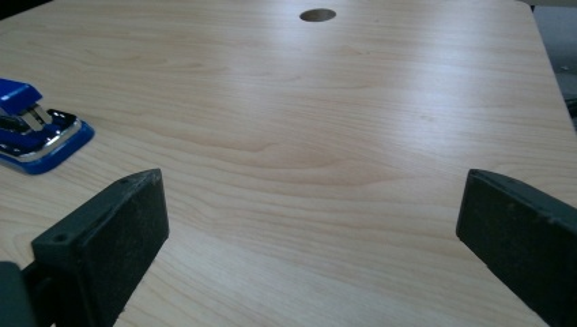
The surface at (304, 96) and the stapler at pixel (37, 134) are 8.6 inches apart.
The depth of the surface at (524, 32) is 12.4 inches.
The real-world distance between the surface at (524, 32) and the surface at (297, 63) is approximately 9.7 inches.
